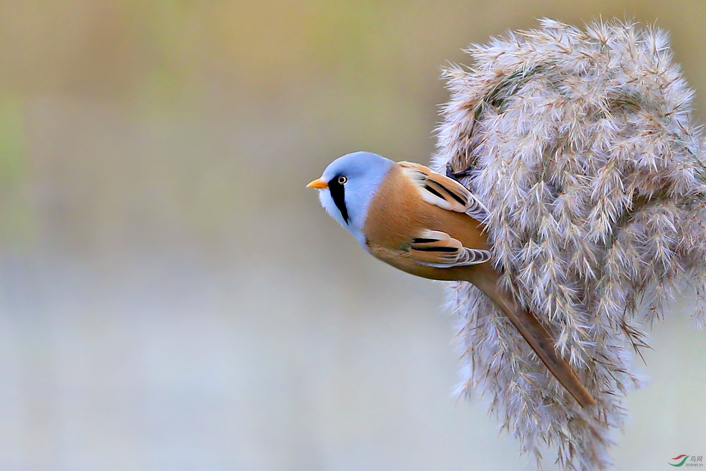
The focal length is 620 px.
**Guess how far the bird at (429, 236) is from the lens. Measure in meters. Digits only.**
0.250

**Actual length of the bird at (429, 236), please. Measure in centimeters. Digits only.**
14.3

